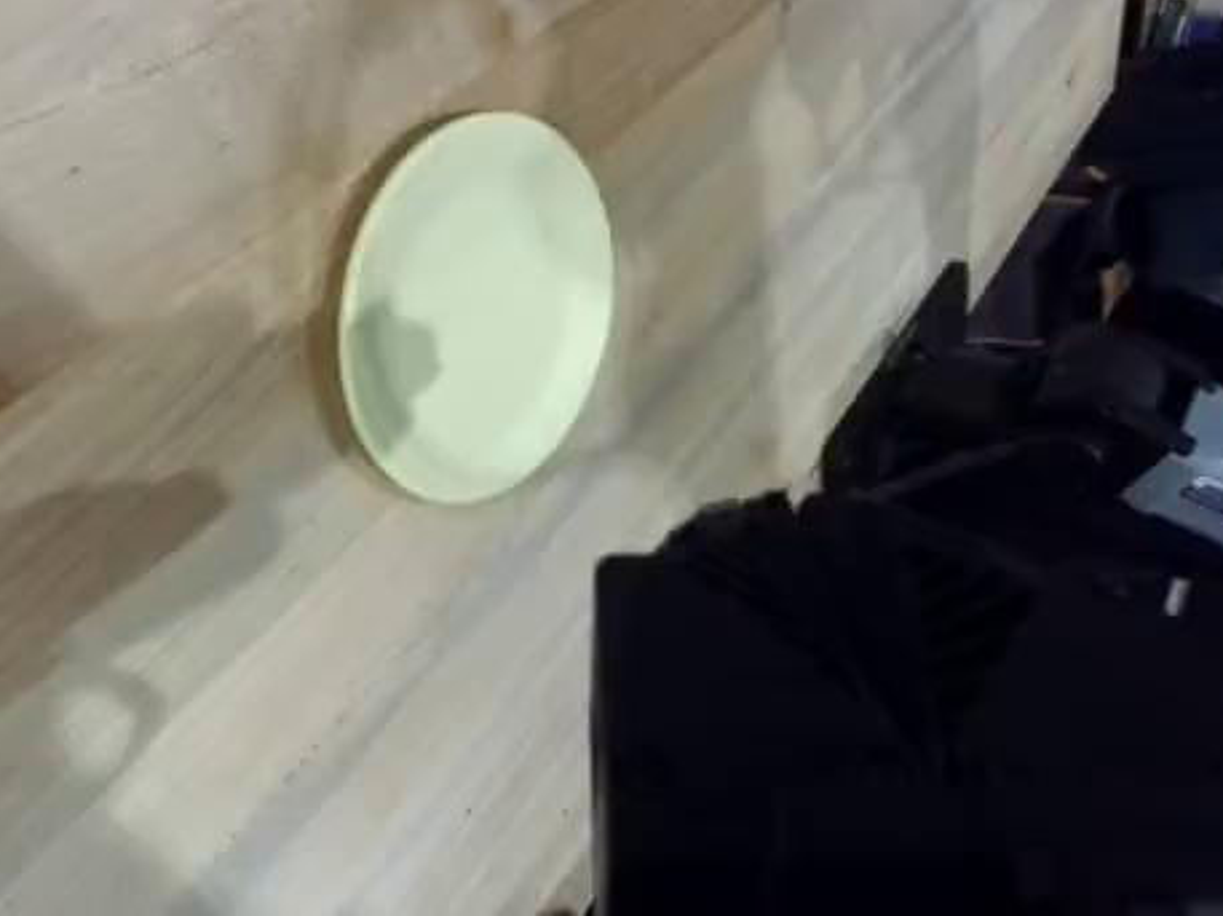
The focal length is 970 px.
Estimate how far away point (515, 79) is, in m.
0.285
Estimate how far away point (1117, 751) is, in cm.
12.3
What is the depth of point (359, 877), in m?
0.318
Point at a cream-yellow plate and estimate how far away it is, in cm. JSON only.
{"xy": [480, 271], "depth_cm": 28.6}
